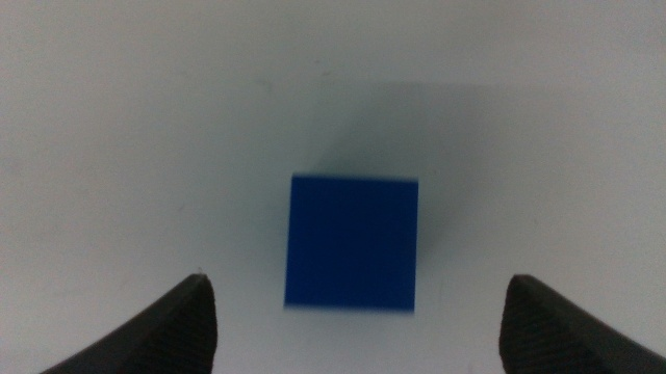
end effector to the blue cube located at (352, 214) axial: 63 millimetres
